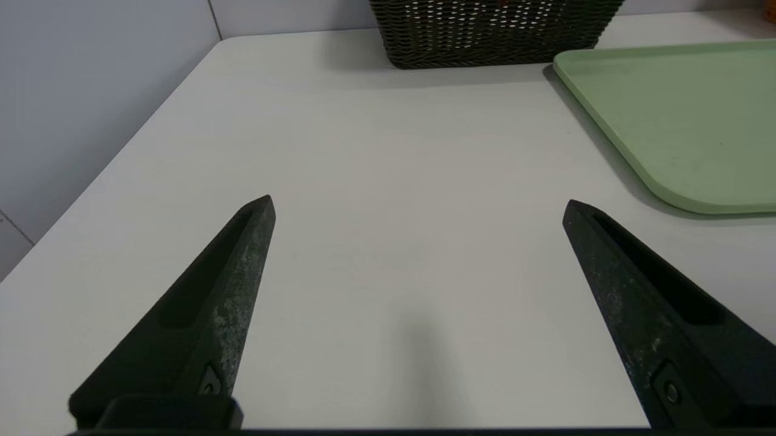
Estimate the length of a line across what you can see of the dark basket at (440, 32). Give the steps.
Physical size ≈ 23.8 cm
Opposite edges: (381, 34), (600, 34)
Size in pixels = 600 - 381 = 219 px
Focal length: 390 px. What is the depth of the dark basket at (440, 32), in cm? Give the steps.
Distance = focal length · physical size / size in pixels = 390 · 23.8 / 219 = 42.4 cm
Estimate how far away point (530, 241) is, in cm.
24.6
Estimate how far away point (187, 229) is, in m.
0.272
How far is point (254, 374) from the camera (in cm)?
19.1
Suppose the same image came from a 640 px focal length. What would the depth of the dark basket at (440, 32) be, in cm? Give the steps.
Distance = focal length · physical size / size in pixels = 640 · 23.8 / 219 = 69.6 cm
